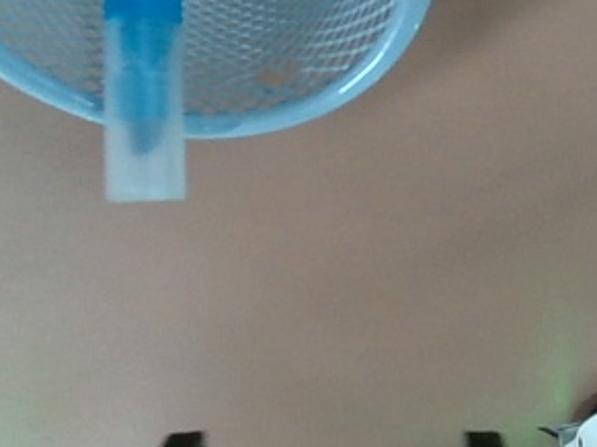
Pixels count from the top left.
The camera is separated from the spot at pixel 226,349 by 486 mm.
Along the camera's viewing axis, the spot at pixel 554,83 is 281 mm out.
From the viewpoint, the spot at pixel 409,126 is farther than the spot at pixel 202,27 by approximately 124 mm.
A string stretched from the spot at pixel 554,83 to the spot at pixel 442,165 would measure 62 mm.
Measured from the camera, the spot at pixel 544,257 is 381 mm away.
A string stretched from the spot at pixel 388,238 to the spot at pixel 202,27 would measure 209 mm.
